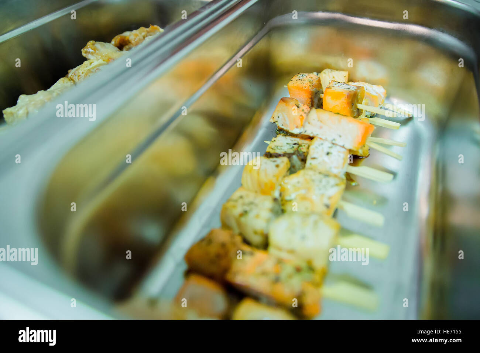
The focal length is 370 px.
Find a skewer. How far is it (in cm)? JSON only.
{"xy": [366, 172], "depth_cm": 34.8}
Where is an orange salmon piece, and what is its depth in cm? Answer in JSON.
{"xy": [337, 128], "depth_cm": 35.7}
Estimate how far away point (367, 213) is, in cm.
33.0
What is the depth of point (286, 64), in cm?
46.4
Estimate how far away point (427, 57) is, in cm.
40.7
